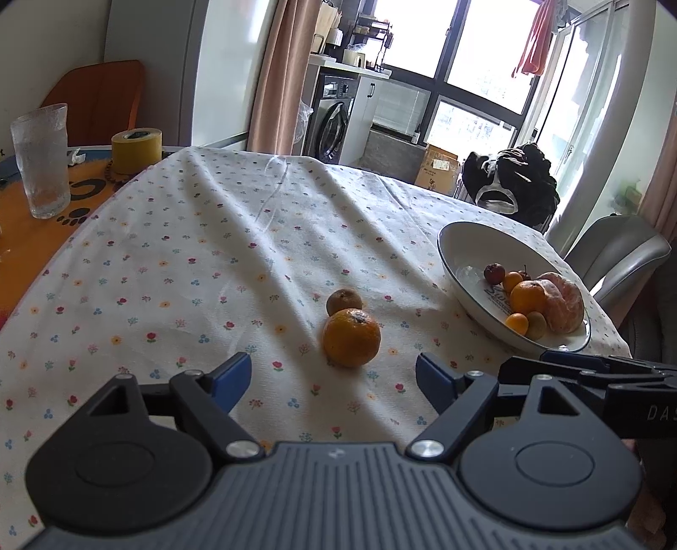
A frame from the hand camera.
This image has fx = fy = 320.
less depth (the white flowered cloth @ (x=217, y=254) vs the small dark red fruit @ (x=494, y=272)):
white flowered cloth
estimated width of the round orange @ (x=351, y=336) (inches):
1.5
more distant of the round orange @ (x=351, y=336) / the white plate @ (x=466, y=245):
white plate
